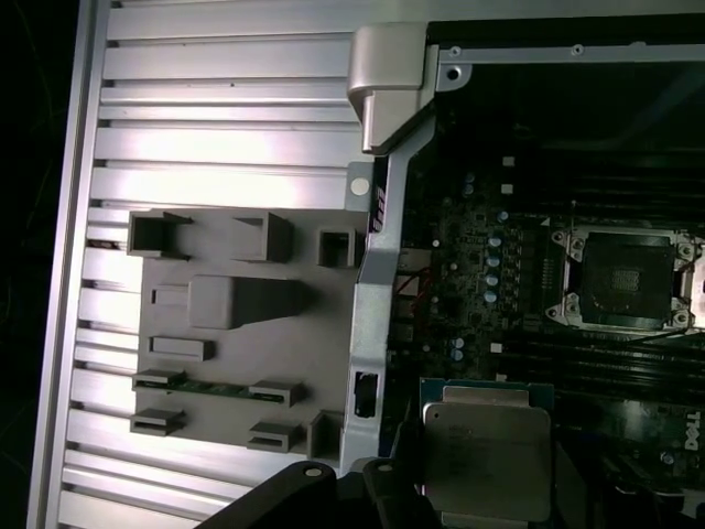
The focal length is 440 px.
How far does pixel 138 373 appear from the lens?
13.71 inches

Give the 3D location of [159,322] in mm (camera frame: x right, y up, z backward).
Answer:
(-156, -40, -354)

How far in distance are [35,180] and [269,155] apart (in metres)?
1.17

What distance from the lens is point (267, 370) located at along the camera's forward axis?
13.24 inches

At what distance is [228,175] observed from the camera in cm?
35.2

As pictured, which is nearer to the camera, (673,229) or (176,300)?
(673,229)

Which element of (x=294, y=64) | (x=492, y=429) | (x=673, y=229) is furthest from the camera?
(x=294, y=64)

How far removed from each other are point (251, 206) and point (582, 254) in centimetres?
24.1

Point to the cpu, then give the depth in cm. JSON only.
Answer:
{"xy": [486, 461], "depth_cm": 11.9}

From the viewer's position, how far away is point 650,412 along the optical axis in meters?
0.27

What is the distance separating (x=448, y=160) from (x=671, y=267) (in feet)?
0.51

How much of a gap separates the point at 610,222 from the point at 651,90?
10.0cm

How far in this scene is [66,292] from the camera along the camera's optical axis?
37.8 centimetres

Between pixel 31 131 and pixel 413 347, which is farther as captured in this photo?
pixel 31 131

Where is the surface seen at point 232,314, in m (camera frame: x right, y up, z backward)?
(-0.060, -0.021, -0.222)

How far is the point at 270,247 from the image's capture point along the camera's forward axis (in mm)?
313

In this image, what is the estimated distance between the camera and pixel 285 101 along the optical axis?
343mm

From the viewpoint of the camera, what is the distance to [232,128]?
0.35 m
